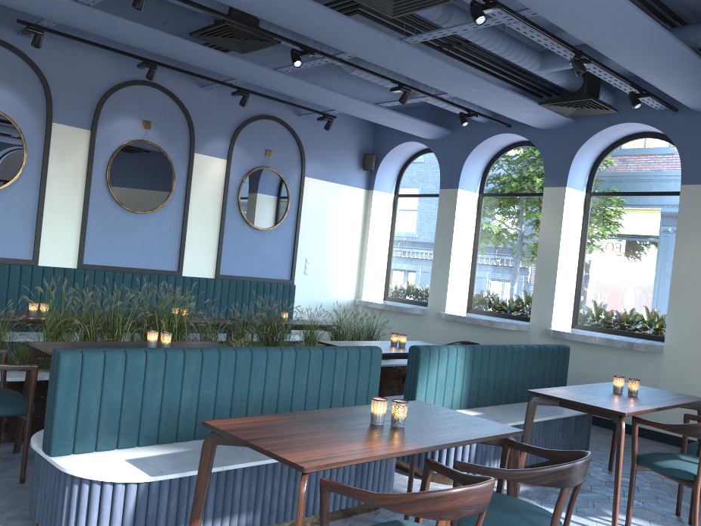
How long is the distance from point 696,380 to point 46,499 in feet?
20.1

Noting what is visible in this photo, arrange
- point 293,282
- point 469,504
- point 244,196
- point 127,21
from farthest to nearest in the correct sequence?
point 293,282 > point 244,196 > point 127,21 > point 469,504

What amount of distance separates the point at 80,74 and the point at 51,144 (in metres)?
0.84

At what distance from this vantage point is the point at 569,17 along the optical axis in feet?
15.6

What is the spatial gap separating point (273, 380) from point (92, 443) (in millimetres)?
1105

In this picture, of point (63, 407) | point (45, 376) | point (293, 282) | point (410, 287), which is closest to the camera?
point (63, 407)

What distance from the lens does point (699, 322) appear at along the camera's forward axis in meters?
6.85

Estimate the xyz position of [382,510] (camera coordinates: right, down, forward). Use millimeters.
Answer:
(200, 1532, 4160)

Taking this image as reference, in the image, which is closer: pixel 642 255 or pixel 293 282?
pixel 642 255

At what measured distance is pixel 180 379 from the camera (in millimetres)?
3560

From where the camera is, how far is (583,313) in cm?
827

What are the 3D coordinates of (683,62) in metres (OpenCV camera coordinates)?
(2.72, -1.63, 5.55)

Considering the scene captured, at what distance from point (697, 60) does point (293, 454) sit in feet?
16.1

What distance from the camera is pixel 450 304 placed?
363 inches

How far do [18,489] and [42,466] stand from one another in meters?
0.80

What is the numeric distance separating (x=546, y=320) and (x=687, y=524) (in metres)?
3.70

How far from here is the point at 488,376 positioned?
552 centimetres

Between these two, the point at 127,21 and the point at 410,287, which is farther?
the point at 410,287

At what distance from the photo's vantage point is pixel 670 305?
707 centimetres

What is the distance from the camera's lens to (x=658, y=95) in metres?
7.32

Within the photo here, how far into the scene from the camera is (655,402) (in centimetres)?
473

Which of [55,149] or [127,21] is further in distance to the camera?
[55,149]

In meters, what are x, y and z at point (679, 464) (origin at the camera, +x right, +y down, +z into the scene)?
(2.03, 1.24, 4.17)
